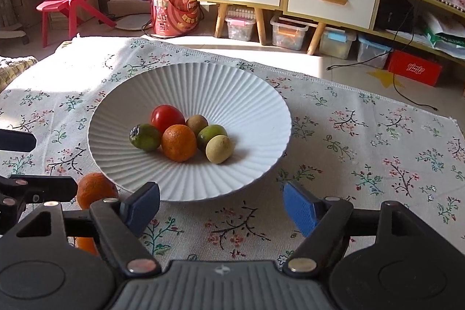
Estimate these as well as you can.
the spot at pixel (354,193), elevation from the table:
0.0cm
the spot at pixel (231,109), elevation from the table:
1.9cm
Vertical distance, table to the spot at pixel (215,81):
2.9cm
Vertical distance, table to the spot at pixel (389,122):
0.0cm
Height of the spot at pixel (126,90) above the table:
3.5cm
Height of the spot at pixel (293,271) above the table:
15.8cm
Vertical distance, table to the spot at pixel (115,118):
2.8cm
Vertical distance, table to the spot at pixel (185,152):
2.5cm
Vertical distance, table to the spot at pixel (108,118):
3.1cm
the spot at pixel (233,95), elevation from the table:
2.6cm
